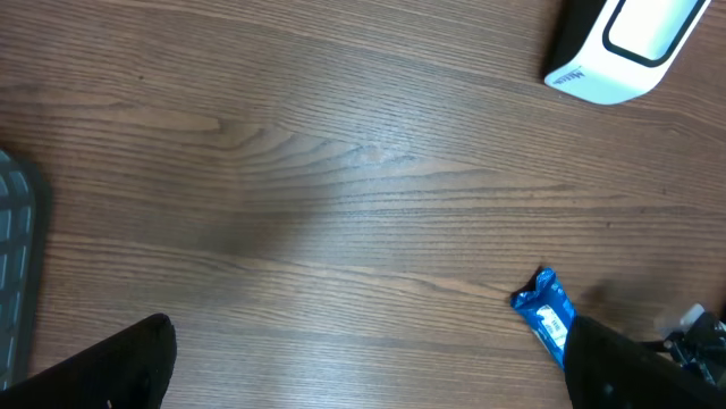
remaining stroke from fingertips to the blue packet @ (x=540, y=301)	0.243 m.
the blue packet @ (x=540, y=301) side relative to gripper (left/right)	Right.
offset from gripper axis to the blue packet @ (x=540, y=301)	Right: 0.191 m, then down: 0.197 m.
